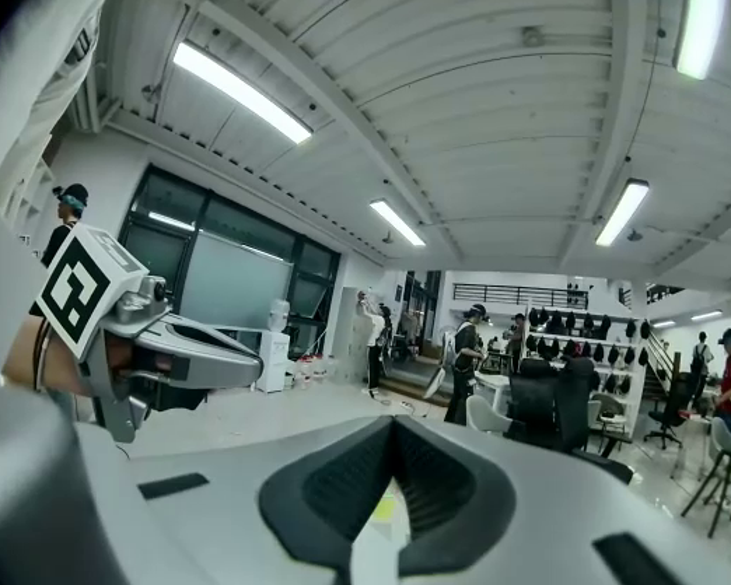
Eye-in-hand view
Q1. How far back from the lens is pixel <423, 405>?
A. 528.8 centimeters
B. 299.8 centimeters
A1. B

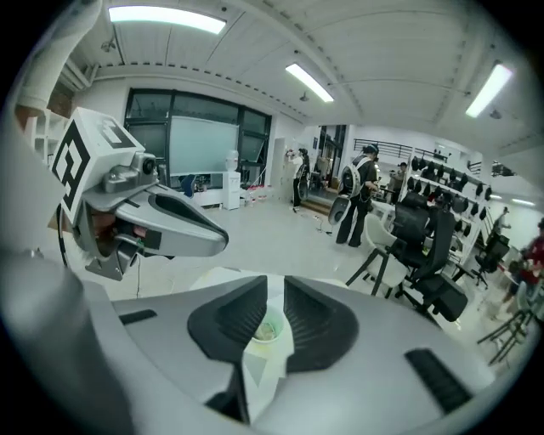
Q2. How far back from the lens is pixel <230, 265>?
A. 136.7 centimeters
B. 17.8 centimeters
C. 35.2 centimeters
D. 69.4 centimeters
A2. A

